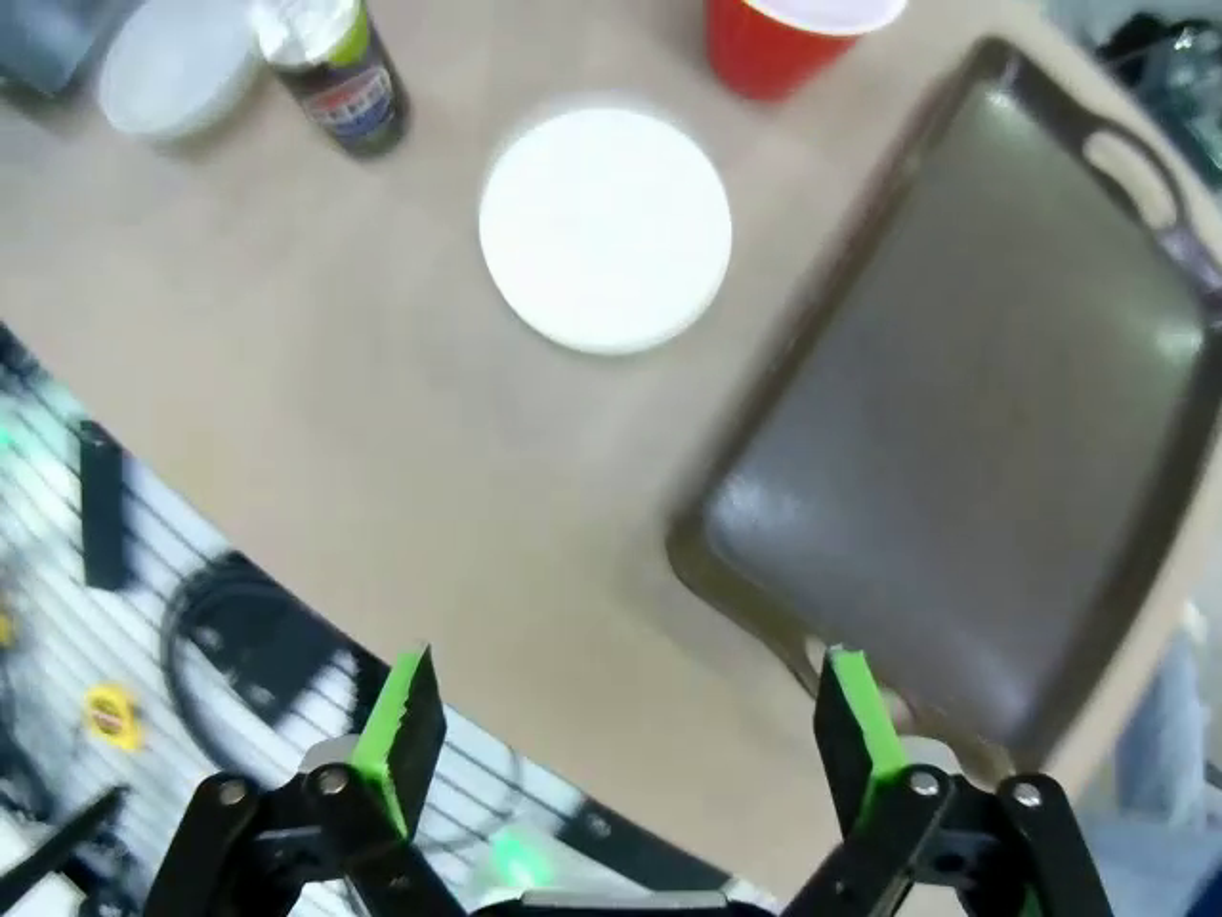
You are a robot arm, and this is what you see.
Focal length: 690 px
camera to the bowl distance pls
30.4 cm

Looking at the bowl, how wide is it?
11.7 cm

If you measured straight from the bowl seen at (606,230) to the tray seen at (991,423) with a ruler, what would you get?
24.0 cm

